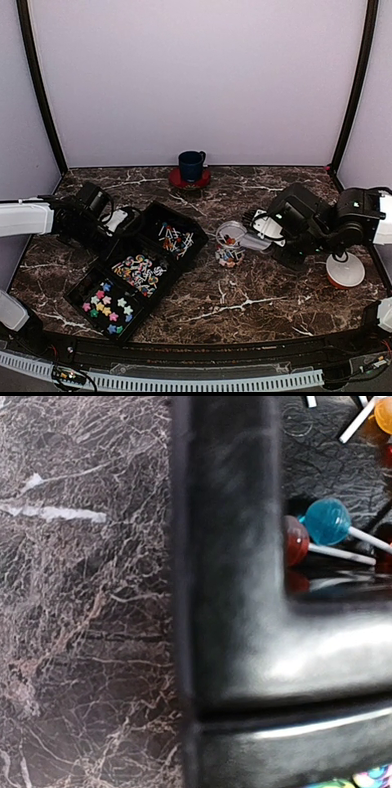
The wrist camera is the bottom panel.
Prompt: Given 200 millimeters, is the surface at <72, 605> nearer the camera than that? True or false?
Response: true

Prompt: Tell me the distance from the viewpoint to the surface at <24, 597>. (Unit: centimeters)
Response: 14.3 centimeters

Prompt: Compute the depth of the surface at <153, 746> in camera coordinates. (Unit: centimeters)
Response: 14.4 centimeters

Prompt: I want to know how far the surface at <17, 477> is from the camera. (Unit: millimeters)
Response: 144 millimeters

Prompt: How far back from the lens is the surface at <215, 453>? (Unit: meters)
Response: 0.040 meters

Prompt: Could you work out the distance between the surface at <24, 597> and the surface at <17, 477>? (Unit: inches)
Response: 2.3 inches

